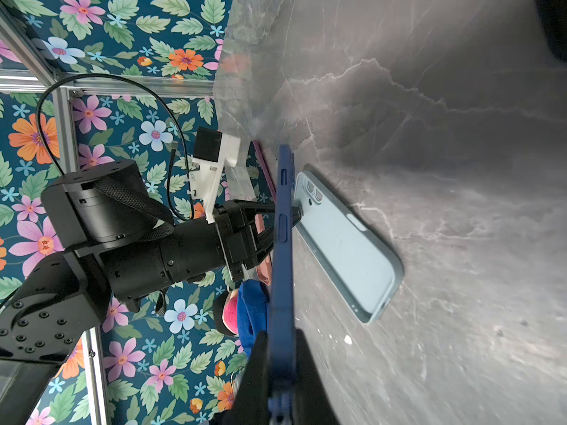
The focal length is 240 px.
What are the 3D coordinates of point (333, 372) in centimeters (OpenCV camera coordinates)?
(6.0, 18.0, 29.5)

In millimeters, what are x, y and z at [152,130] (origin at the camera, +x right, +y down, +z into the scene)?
(-392, -232, 698)

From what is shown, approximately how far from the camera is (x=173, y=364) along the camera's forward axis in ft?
2.257

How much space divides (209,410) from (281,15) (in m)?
0.910

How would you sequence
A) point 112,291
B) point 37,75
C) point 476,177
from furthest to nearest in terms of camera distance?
point 37,75 > point 112,291 > point 476,177

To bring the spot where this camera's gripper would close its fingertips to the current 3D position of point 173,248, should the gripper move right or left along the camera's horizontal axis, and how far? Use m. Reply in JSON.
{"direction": "left", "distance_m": 0.106}

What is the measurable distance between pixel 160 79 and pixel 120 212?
637 mm

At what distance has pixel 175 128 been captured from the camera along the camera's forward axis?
2.373 ft

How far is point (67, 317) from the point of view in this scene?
0.632ft

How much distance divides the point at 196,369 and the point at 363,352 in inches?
25.79

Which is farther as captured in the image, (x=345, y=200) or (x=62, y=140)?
(x=62, y=140)

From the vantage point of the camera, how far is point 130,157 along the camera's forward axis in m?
0.672

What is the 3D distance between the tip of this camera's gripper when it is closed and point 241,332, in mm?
510

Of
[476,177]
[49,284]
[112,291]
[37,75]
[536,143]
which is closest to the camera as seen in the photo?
[536,143]

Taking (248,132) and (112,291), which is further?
(248,132)

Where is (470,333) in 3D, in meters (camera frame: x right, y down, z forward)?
(0.108, 0.066, 0.143)

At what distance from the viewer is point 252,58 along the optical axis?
1.255 ft

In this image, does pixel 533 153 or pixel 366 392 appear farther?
pixel 366 392

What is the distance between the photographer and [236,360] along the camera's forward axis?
75.7cm

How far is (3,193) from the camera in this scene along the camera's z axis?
555 mm

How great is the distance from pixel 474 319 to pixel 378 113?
0.136 metres

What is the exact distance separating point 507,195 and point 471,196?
1.5cm

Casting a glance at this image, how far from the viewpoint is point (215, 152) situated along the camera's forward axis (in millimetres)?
245

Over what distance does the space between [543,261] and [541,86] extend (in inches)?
2.79

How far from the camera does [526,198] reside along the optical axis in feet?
0.364

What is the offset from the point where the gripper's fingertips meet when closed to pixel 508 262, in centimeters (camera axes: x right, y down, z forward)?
(11.4, -2.5, 2.6)

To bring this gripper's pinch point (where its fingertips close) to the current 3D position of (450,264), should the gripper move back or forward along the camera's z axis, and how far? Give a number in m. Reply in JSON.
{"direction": "forward", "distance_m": 0.051}
